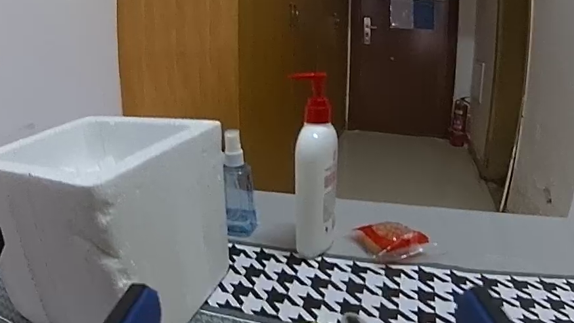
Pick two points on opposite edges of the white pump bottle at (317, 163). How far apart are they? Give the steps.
Actual span ≈ 4.6 cm
Edge pixels: (294, 164), (337, 163)
Span in pixels = √((337 − 294)² + (164 − 163)²) = 43 px
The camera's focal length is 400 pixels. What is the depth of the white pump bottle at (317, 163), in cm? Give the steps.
Distance from the camera = focal length × actual span / span in pixels = 400 × 4.6 / 43 = 42.8 cm
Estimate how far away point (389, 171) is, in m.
2.899
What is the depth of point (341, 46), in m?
3.492
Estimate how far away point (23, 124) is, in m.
1.118
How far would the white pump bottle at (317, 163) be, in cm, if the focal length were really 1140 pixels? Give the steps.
Distance from the camera = focal length × actual span / span in pixels = 1140 × 4.6 / 43 = 122.0 cm
